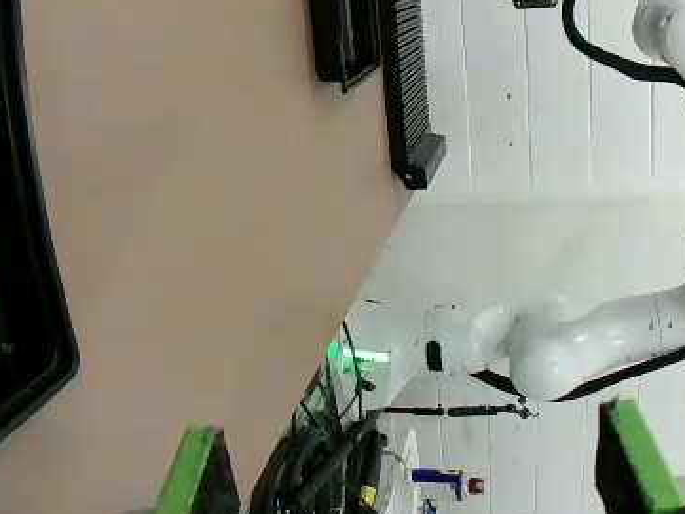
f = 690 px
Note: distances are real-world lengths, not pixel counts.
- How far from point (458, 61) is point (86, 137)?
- Around 1.816 m.
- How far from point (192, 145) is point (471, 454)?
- Around 2.364 m.
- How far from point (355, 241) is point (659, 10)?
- Around 0.509 m.
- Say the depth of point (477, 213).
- Around 2.146 m.
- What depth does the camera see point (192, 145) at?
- Around 0.414 m.
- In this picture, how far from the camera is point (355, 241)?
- Around 0.759 m.
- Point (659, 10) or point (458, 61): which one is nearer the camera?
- Point (659, 10).
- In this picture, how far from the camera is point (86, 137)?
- Around 0.315 m.
